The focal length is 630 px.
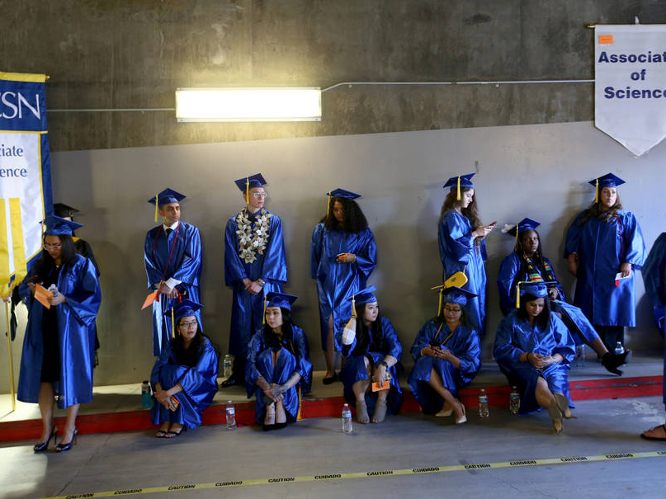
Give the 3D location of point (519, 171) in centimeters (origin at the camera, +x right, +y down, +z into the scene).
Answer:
(205, -86, 681)

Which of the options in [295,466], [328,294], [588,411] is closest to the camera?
[295,466]

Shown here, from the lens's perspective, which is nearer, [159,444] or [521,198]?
[159,444]

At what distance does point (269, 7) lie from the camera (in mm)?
6591

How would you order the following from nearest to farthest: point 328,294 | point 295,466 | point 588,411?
1. point 295,466
2. point 588,411
3. point 328,294

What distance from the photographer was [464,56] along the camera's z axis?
6737mm

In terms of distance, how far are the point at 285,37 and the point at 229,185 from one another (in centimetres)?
167

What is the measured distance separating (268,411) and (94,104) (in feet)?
12.0

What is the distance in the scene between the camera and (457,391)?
5266 mm

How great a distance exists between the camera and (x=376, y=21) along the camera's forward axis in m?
6.66

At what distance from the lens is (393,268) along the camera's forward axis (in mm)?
6742

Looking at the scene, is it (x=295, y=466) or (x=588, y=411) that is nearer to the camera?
(x=295, y=466)

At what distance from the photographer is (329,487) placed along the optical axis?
3.92 meters

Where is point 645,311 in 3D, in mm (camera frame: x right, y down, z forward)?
(3487, 690, 6846)

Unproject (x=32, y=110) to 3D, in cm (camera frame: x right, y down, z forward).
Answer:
(-294, -136, 624)

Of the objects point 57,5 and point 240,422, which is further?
point 57,5

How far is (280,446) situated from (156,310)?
1961 millimetres

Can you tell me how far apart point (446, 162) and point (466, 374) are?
2477 mm

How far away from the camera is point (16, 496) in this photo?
13.4 ft

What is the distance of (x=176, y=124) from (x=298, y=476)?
397cm

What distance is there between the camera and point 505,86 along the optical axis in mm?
6779

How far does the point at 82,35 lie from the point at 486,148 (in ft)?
14.3

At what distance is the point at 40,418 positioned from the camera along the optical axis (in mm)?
5332
